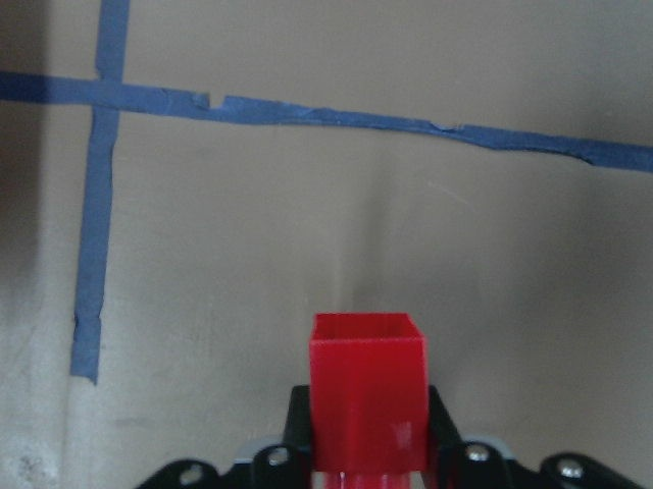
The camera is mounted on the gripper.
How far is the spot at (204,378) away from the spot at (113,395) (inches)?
Approximately 1.3 in
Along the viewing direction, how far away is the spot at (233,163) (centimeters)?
Approximately 17.3 cm
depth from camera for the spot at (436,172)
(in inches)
Approximately 7.0 in
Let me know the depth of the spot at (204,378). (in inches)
Approximately 7.0 in
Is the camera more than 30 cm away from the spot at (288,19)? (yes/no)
No
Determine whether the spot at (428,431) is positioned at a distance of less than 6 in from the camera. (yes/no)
Yes
